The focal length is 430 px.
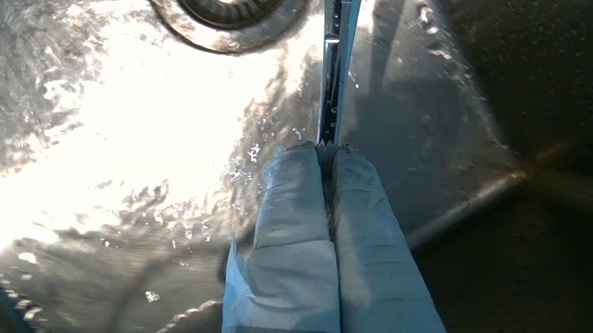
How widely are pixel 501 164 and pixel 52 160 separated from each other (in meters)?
0.324

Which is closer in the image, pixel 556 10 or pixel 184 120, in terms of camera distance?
pixel 556 10

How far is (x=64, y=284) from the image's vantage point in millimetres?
309

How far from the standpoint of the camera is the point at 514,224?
29.0cm

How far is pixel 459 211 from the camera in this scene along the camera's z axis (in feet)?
1.044

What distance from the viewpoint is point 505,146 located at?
0.312 metres

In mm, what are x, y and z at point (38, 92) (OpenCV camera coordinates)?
(-182, -52, 297)

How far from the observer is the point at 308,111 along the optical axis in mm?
314

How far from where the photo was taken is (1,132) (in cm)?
29.7

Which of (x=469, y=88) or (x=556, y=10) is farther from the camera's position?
(x=469, y=88)

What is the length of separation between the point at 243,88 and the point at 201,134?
0.147ft

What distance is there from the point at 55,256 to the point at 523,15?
0.344 m

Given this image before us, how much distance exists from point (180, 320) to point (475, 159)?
250 millimetres

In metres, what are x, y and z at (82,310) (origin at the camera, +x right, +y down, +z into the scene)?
(-0.161, 0.108, 0.312)

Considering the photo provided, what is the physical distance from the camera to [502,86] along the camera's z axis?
29.1 cm

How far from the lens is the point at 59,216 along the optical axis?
30.5cm

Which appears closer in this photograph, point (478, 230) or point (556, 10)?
point (556, 10)

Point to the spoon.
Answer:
(338, 43)
